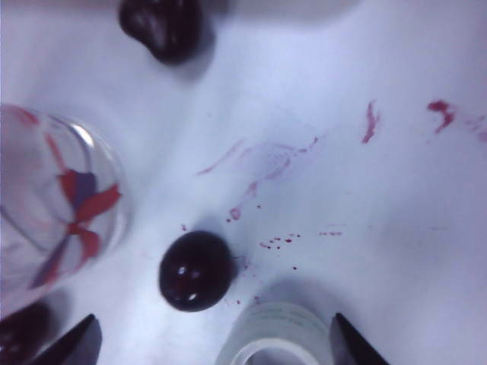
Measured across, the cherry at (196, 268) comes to 2.7 cm.
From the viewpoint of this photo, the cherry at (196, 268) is 12.4 cm away.
